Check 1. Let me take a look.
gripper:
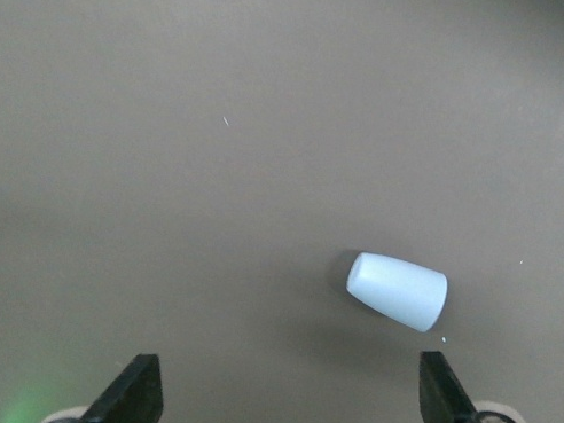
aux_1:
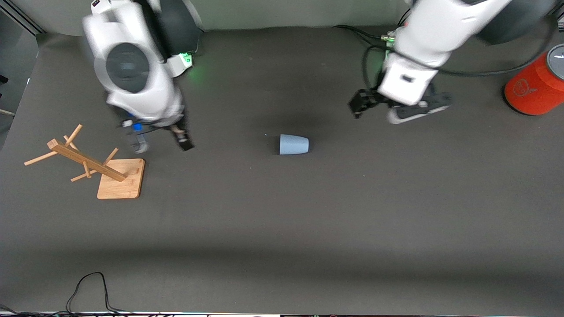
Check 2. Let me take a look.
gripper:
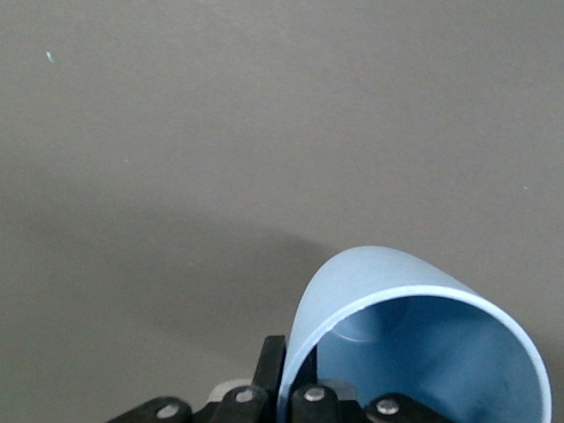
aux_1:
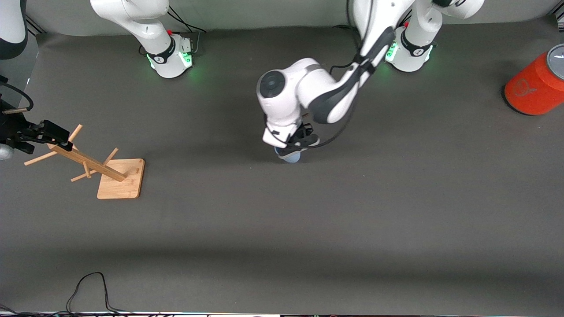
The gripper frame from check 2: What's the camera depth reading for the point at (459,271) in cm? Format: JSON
{"value_cm": 27.7}

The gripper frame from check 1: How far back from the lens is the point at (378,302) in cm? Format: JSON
{"value_cm": 51.6}

